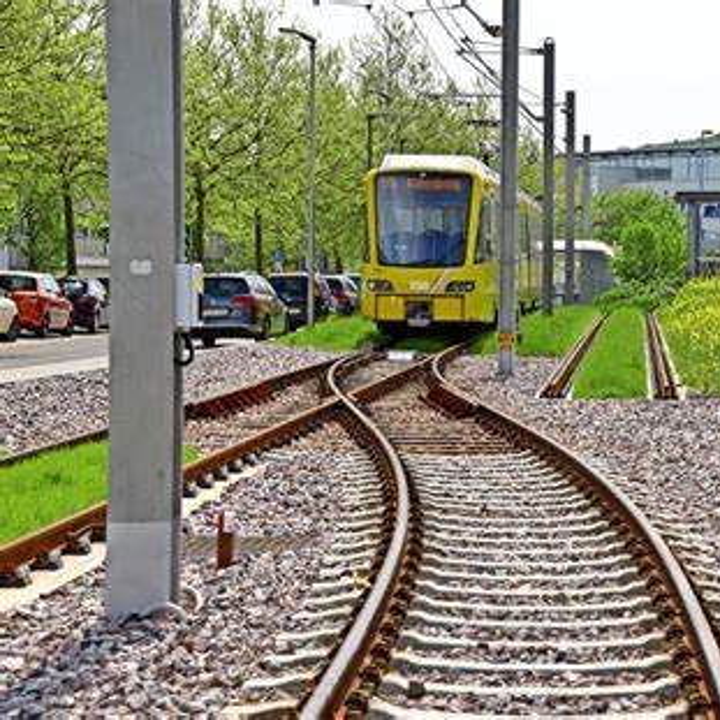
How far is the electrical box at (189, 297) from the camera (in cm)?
768.8
